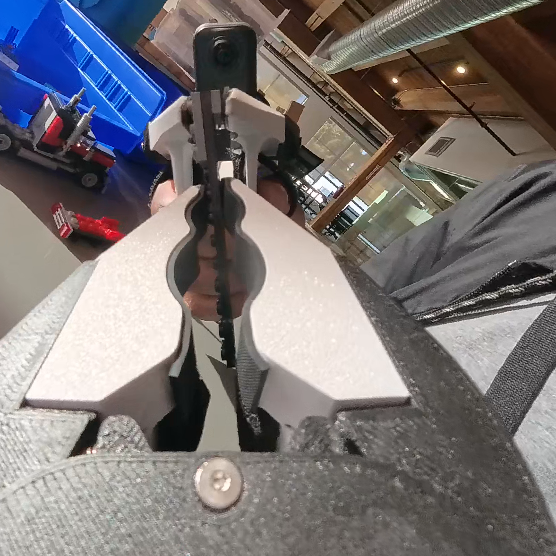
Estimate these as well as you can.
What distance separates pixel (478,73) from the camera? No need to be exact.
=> approx. 200 inches
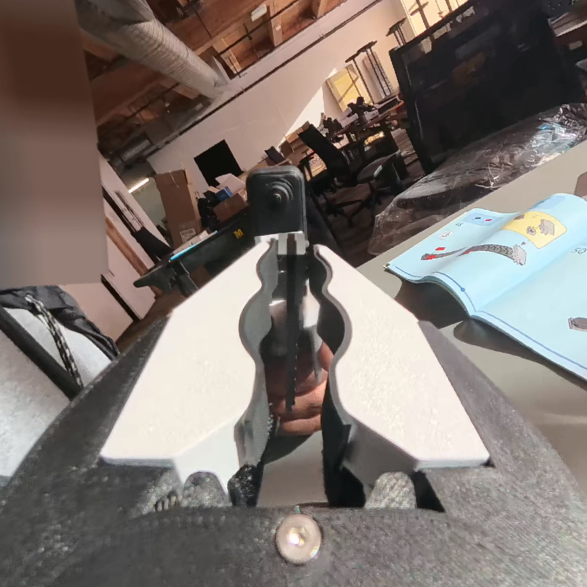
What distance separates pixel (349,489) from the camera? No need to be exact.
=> approx. 9 inches
